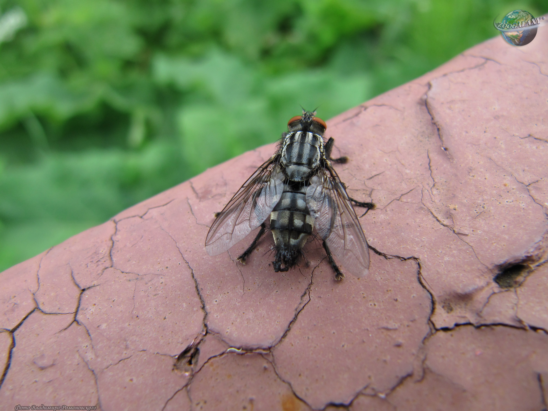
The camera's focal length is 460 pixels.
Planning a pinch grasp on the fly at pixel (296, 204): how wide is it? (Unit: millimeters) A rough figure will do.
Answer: 13 mm
